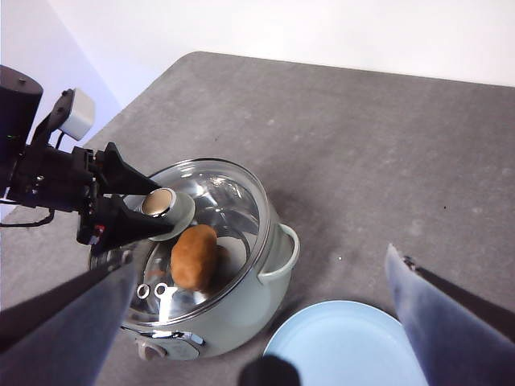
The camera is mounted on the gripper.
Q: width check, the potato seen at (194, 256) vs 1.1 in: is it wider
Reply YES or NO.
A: YES
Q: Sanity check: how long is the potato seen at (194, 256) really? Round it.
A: 4 in
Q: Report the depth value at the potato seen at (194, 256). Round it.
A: 18 in
